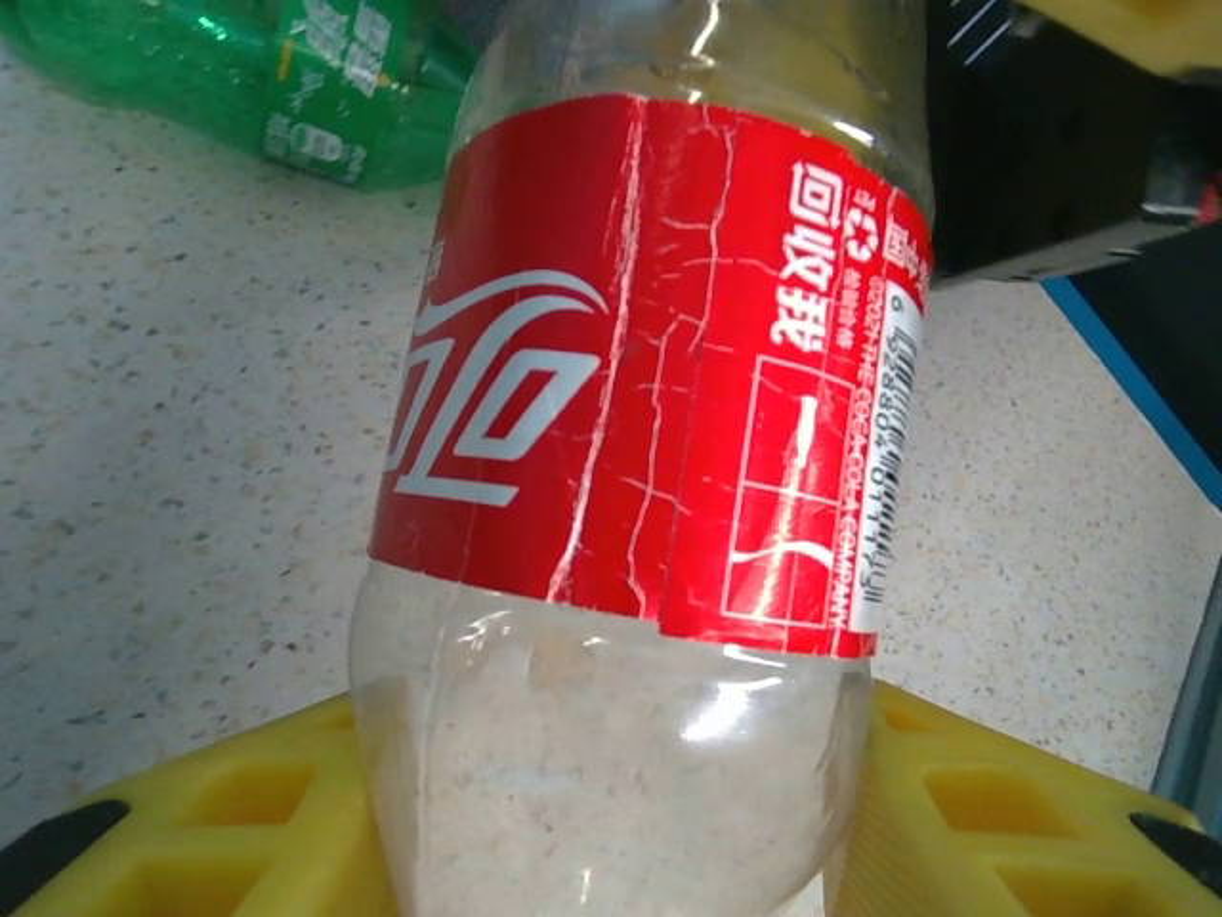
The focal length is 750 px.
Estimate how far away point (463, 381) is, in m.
0.066
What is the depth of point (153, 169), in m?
0.216
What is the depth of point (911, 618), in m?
0.290
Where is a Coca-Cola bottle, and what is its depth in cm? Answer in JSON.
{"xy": [617, 621], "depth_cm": 6.0}
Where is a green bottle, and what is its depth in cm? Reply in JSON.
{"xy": [340, 90], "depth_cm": 20.3}
